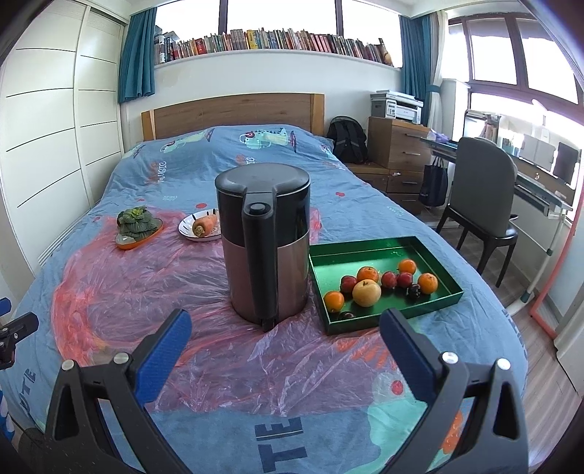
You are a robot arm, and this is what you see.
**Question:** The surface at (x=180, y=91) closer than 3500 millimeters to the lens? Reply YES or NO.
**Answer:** YES

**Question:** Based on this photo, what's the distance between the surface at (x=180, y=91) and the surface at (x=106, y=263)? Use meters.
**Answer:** approximately 1.681 meters

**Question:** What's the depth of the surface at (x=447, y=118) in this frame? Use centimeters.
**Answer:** approximately 143.8 centimeters

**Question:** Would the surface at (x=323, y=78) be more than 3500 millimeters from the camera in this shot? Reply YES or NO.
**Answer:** NO

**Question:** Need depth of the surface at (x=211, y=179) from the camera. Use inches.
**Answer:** approximately 41.6 inches

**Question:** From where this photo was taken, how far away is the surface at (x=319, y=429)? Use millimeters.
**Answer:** approximately 207 millimeters

